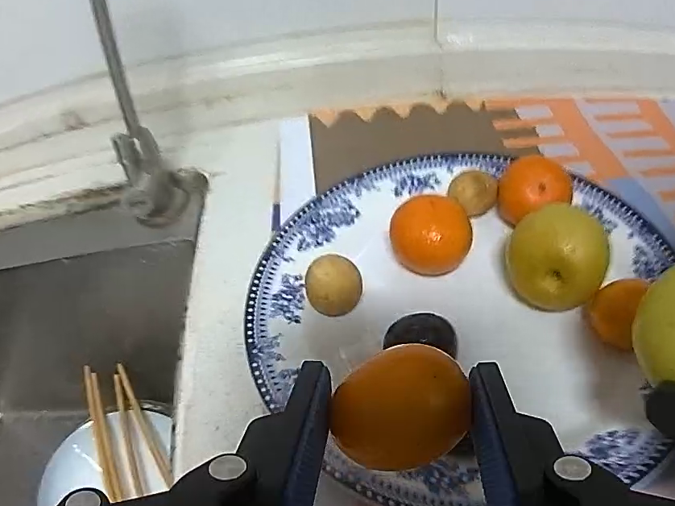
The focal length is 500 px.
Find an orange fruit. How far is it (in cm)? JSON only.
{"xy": [402, 410], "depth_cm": 10.2}
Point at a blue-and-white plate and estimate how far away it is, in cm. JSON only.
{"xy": [275, 299], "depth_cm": 22.4}
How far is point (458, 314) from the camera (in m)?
0.23
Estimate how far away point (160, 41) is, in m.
0.32
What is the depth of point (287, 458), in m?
0.08
